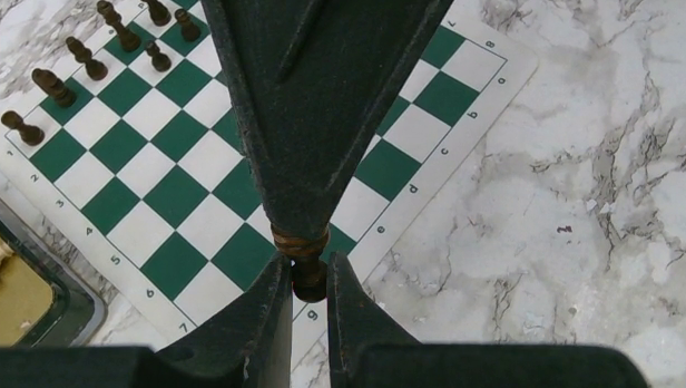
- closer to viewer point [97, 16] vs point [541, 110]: Point [541, 110]
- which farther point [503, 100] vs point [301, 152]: Point [503, 100]
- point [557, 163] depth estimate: 33.9 cm
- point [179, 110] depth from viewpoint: 39.0 cm
